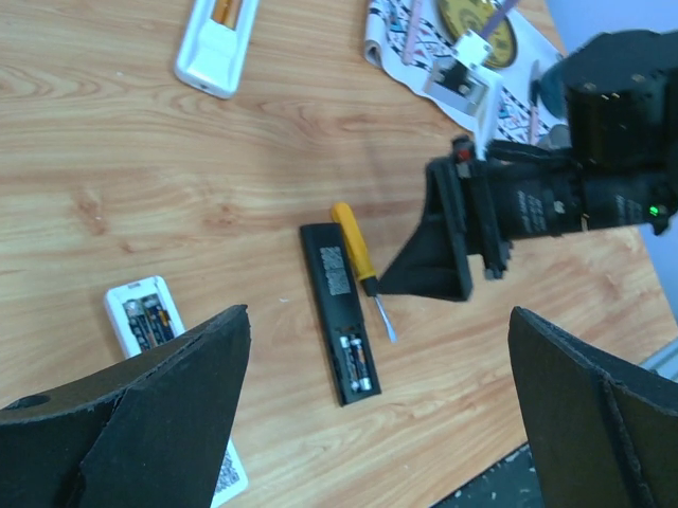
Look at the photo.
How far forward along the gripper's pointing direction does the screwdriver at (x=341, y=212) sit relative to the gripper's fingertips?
20.7 cm
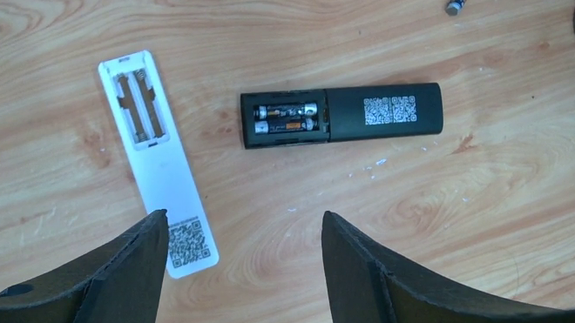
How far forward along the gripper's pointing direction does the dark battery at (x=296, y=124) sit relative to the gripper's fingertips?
11.4 cm
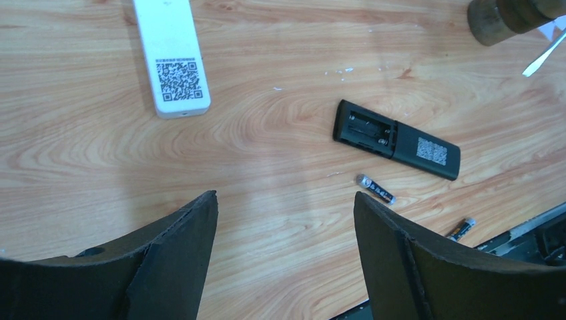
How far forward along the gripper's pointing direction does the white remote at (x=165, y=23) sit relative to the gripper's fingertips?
11.1 cm
